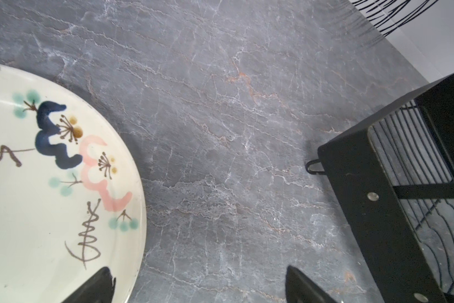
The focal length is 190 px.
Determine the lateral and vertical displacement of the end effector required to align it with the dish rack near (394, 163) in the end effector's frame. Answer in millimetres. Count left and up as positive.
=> [-295, -33]
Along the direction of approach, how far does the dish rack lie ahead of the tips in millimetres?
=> 191
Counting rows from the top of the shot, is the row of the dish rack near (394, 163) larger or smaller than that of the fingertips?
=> smaller
